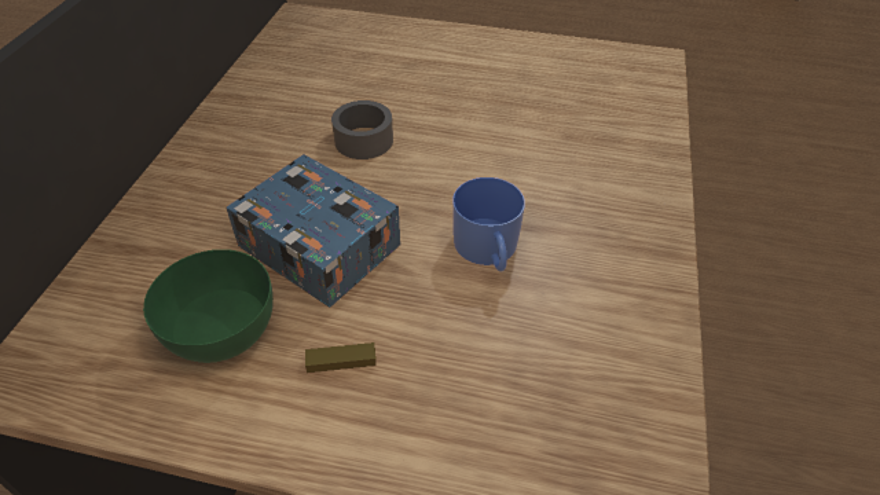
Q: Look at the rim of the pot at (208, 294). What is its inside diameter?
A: Approx. 0.15 m
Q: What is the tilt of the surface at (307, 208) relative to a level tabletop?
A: Approx. 0°
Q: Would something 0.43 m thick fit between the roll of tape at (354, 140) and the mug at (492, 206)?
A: No
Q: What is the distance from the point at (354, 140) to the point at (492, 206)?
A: Approx. 0.26 m
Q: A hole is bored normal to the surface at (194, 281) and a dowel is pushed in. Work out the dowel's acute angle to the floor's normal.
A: Approx. 70°
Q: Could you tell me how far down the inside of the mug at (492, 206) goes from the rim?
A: Approx. 0.08 m
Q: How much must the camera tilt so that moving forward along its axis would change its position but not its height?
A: Approx. 47°
